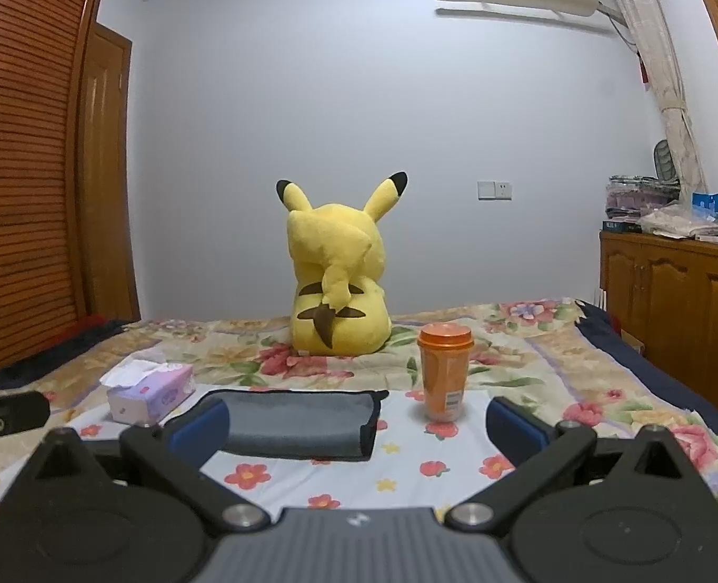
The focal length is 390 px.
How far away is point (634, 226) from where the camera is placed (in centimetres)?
139.7

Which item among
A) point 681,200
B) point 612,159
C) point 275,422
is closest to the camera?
point 275,422

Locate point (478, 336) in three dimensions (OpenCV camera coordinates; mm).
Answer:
(296, 111, 935)

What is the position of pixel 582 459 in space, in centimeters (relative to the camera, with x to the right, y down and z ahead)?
(5.2, 3.8, 7.3)

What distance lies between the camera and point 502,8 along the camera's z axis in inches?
60.70

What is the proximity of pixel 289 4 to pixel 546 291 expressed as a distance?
200.6cm

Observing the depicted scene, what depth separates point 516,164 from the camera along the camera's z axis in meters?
1.694

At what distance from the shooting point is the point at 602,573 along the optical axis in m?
0.034

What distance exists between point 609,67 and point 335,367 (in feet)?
6.857

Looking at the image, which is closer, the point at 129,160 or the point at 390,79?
the point at 390,79

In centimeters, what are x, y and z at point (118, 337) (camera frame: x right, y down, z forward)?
(-67.4, 12.2, 93.6)

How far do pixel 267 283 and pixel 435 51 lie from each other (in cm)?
144.0

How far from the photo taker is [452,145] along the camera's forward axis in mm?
1715

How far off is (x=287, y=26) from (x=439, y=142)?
3.324 feet

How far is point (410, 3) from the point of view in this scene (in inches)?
62.55

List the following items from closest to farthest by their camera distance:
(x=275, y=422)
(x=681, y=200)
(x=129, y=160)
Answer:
(x=275, y=422)
(x=681, y=200)
(x=129, y=160)

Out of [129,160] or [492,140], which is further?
[129,160]

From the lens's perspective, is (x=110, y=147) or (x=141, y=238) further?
(x=141, y=238)

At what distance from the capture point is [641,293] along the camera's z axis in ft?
4.407

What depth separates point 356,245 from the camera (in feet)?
2.718

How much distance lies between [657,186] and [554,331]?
1.089m

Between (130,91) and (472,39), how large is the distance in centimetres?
191.2

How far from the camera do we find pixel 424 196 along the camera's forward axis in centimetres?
176.9
